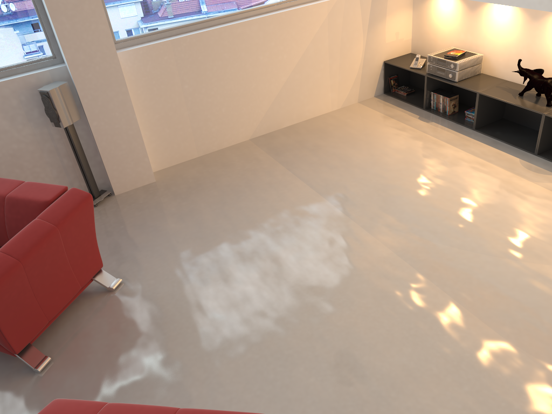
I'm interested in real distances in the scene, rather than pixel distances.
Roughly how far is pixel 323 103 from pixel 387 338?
3.30 meters

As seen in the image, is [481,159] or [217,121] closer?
[481,159]

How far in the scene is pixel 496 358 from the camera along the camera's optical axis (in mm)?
2563

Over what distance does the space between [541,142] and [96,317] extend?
3.84 m

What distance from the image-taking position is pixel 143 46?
4.24 metres

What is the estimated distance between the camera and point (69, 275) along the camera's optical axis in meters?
3.12

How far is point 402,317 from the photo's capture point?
9.42 feet

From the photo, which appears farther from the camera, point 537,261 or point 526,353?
point 537,261

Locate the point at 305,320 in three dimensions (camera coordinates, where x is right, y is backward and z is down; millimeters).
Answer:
(184, -2944, 699)

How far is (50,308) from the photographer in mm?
3009

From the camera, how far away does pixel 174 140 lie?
4771mm

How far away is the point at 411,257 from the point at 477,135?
1979mm

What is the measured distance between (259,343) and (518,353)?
56.3 inches

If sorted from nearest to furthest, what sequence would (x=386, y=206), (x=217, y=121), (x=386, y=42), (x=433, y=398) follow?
(x=433, y=398), (x=386, y=206), (x=217, y=121), (x=386, y=42)

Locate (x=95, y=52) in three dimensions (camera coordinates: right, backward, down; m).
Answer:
(-1.46, -3.88, -1.25)

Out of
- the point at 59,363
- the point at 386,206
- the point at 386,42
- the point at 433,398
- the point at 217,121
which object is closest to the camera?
the point at 433,398

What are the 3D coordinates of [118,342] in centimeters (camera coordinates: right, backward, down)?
(-98, -298, 84)

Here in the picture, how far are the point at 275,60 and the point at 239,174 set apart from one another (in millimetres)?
1291

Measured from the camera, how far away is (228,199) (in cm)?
422

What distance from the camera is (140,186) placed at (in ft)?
15.1

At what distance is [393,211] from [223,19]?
2445 mm

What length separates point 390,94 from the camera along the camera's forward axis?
18.8 ft

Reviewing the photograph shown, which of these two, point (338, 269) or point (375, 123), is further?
point (375, 123)
